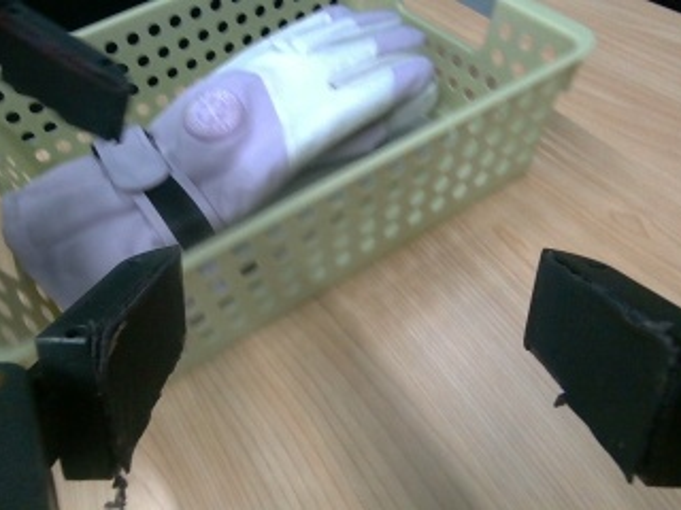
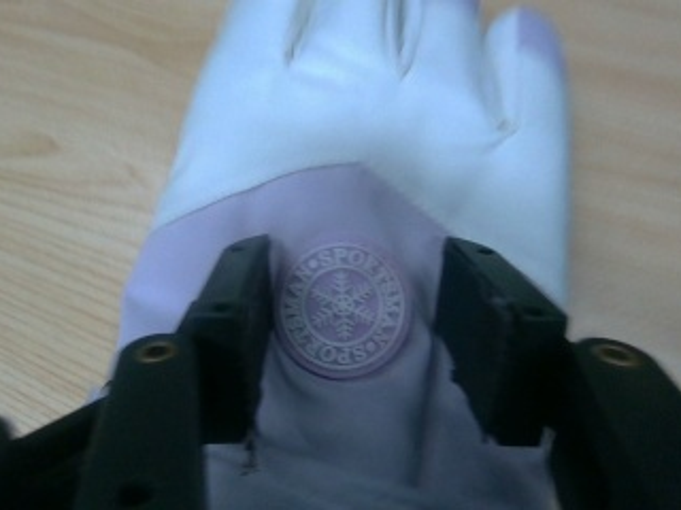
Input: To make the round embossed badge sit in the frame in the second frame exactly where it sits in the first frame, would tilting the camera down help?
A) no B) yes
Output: B)
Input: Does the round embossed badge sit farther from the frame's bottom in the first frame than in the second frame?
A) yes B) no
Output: A)
